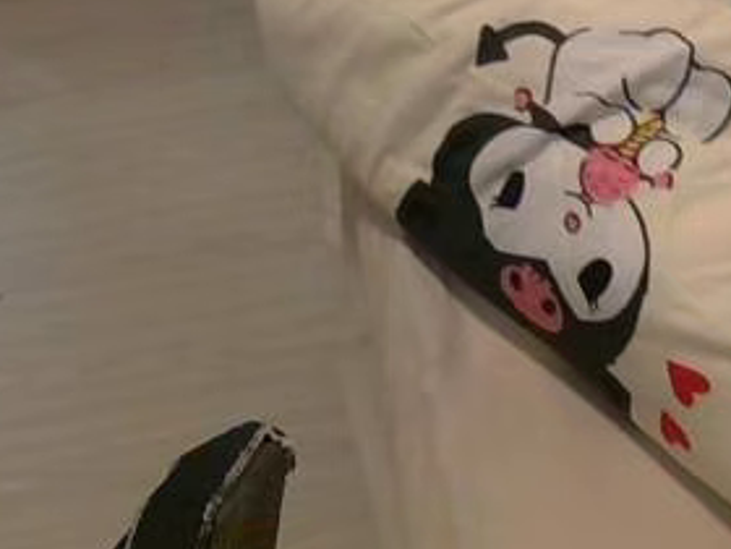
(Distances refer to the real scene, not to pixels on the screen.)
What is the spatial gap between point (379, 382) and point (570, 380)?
0.117 metres

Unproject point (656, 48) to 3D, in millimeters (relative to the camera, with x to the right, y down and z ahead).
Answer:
(142, -110, 520)

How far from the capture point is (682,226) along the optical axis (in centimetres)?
49.2

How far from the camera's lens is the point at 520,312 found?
572 millimetres

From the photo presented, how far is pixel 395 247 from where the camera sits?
0.659m

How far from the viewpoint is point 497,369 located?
0.597 meters

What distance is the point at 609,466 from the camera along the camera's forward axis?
0.550 meters

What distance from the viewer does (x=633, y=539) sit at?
52.2 cm

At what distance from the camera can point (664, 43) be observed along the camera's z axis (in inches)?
20.50

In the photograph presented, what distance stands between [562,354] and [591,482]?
6.9cm

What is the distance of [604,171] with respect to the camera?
0.517 meters

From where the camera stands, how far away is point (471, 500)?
0.551 metres

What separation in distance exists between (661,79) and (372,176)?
0.609ft

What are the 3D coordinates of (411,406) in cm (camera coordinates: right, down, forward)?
(2.7, 7.4, 60.1)

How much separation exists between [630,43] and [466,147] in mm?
100

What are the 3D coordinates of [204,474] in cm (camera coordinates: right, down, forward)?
(-1.4, 1.8, 9.6)

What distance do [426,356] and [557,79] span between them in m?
0.173

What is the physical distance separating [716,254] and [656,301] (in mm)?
35
